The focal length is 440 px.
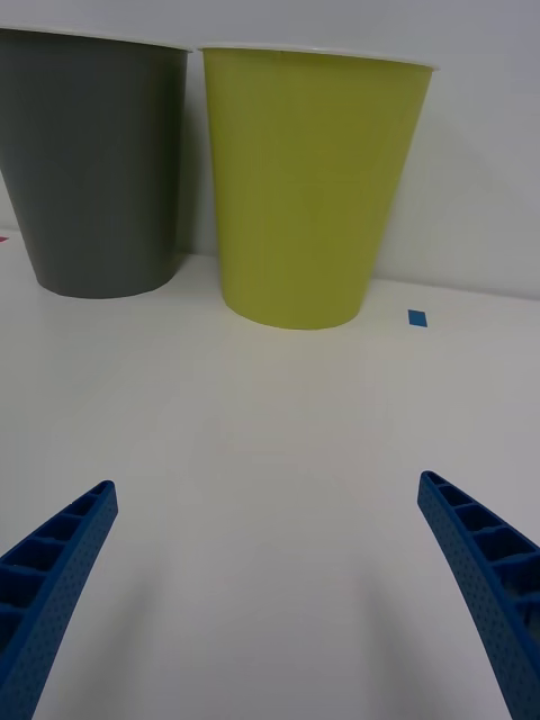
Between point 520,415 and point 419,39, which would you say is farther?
point 419,39

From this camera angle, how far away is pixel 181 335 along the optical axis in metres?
0.413

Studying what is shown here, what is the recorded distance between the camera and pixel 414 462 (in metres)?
0.296

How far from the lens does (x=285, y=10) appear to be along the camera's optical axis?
1.443 ft

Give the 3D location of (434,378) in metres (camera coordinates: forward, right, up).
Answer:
(0.385, 0.145, -0.015)

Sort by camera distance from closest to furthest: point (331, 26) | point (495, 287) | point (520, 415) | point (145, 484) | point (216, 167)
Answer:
point (145, 484) → point (520, 415) → point (216, 167) → point (331, 26) → point (495, 287)

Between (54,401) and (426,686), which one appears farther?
(54,401)

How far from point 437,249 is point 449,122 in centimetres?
14.2

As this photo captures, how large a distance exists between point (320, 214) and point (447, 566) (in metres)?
0.276

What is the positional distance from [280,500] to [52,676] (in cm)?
13.5

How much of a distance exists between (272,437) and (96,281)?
0.878 ft

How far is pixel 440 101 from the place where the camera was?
0.461m

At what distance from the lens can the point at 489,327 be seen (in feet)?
1.567

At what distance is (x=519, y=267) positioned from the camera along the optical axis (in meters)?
0.544

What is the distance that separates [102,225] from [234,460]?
273 mm

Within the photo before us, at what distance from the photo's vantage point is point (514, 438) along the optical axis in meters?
0.326

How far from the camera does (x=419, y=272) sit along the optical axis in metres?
0.568

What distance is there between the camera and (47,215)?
0.411 metres

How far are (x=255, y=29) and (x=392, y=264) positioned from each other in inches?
11.90

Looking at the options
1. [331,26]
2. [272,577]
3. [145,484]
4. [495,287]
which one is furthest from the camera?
[495,287]

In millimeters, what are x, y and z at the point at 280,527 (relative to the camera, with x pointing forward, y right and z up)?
(246, 7, -93)

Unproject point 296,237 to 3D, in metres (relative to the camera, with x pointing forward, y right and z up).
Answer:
(0.384, 0.024, 0.107)
